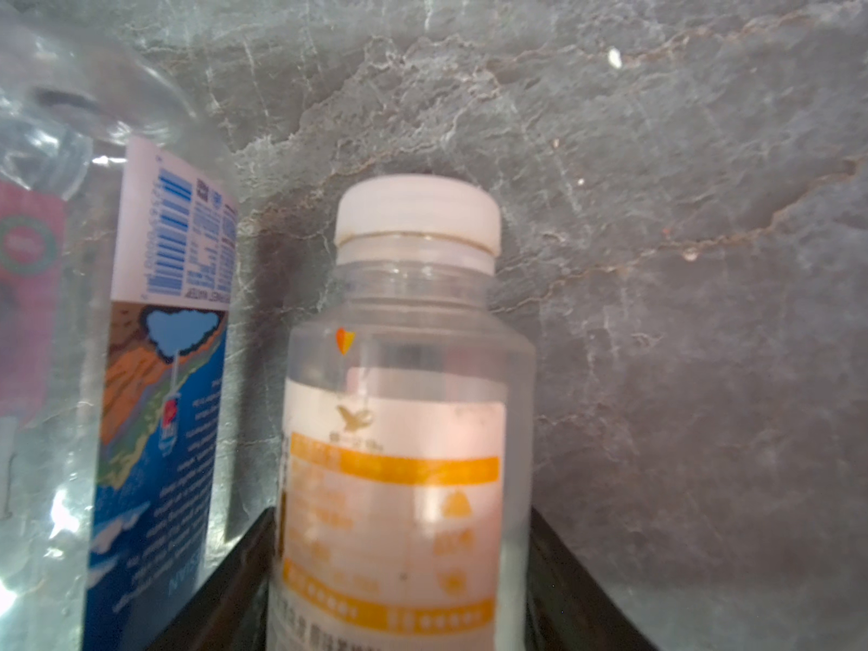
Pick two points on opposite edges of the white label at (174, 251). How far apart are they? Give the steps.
True size ≈ 2.9 cm
Endpoints: (169, 305), (184, 161)
Size in pixels = √((184 − 169)² + (305 − 161)²) = 145 px
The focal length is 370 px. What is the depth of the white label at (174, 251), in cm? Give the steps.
Distance from the camera = focal length × true size / size in pixels = 370 × 2.9 / 145 = 7.4 cm
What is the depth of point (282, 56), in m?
0.125
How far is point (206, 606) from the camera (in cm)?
6.4
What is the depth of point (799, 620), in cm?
11.1
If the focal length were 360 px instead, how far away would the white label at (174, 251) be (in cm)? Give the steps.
Distance from the camera = focal length × true size / size in pixels = 360 × 2.9 / 145 = 7.2 cm
